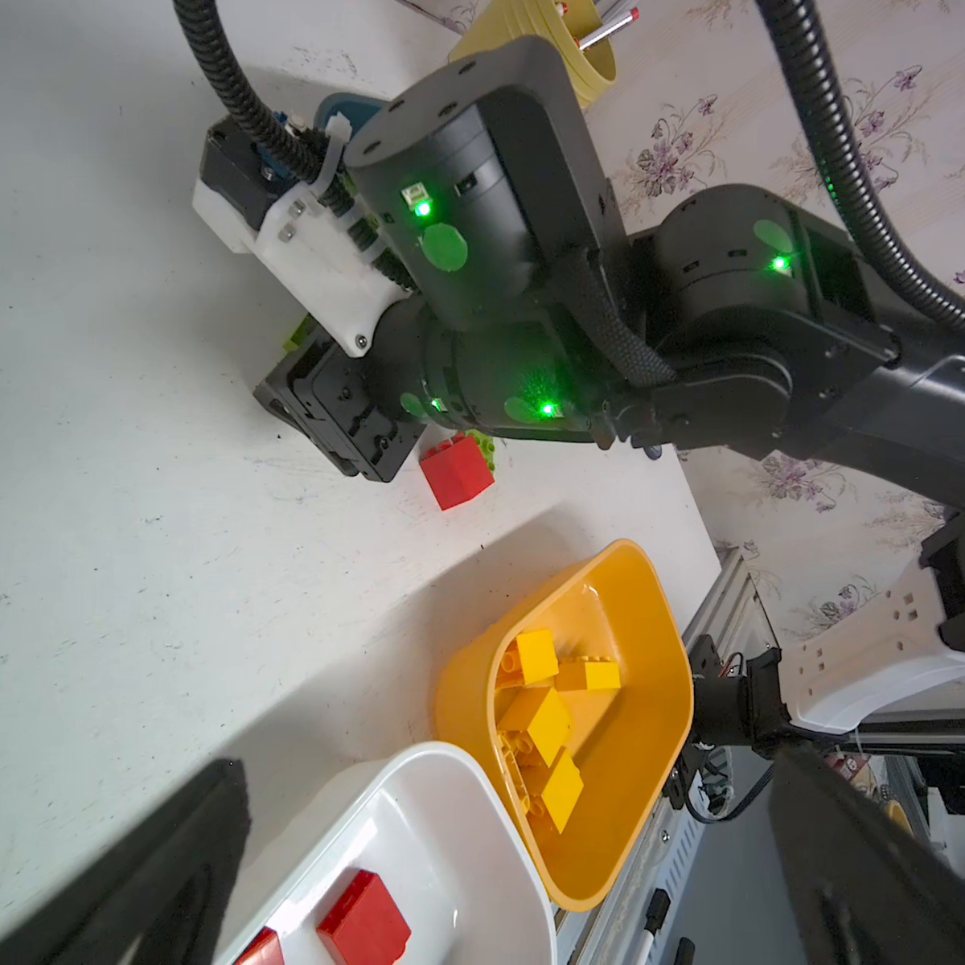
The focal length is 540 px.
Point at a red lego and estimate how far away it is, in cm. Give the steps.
Location: (457, 474)
Opposite edges: (443, 442), (470, 498)
Span in the image = sqrt((470 - 443)^2 + (498 - 442)^2) = 62 px
Real span ≈ 4.2 cm
Distance from the camera = focal length * real span / span in the image = 540 * 4.2 / 62 = 36.6 cm
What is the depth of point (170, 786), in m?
0.241
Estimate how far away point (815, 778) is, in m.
0.084
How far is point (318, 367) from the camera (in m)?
0.237
